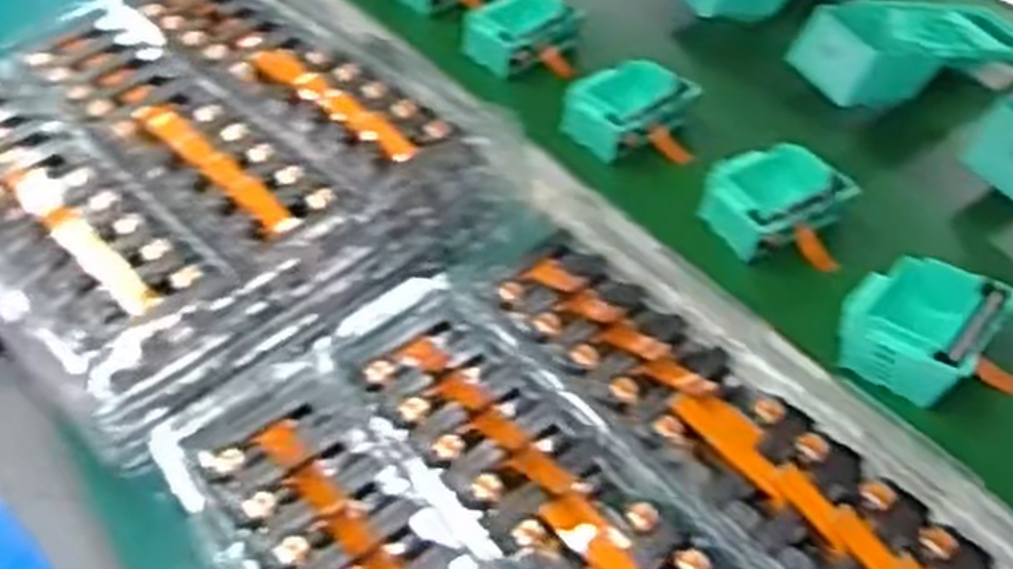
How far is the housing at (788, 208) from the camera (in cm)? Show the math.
Edges: (706, 225), (847, 176)
Actual size ≈ 9.6 cm
Size in pixels = sqrt((847 - 706)^2 + (225 - 176)^2) = 149 px
Focal length ≈ 1120 px
Depth = focal length * actual size / size in pixels = 1120 * 9.6 / 149 = 72.2 cm
